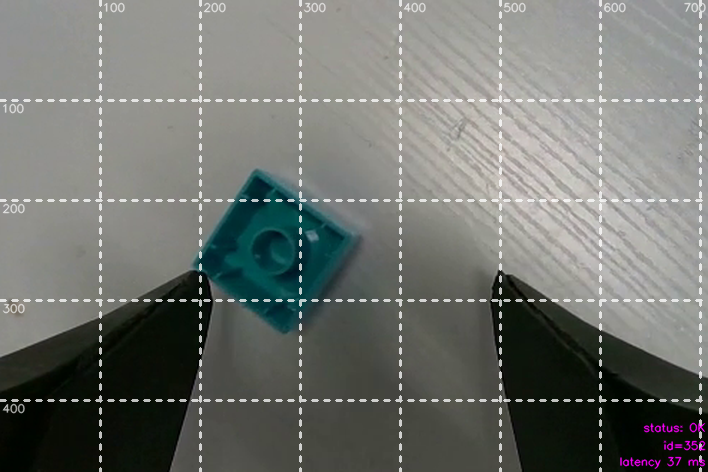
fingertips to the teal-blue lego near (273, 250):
0.02 m
